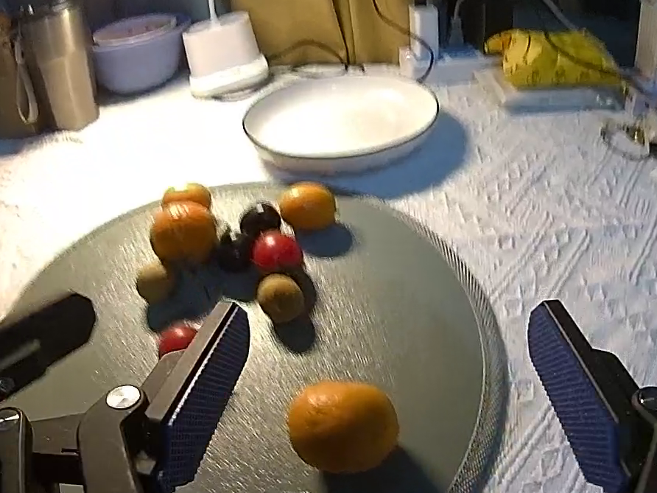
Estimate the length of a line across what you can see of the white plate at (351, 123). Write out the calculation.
True span ≈ 17.4 cm
Opposite edges: (246, 134), (437, 114)
Span in pixels = √((437 − 246)² + (134 − 114)²) = 192 px
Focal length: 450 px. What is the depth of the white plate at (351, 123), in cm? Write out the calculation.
Distance = focal length × true span / span in pixels = 450 × 17.4 / 192 = 40.8 cm
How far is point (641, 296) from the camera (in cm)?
23.9
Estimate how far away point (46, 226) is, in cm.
30.5
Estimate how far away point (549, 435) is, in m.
0.177
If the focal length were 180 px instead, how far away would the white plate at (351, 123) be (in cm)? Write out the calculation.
Distance = focal length × true span / span in pixels = 180 × 17.4 / 192 = 16.3 cm
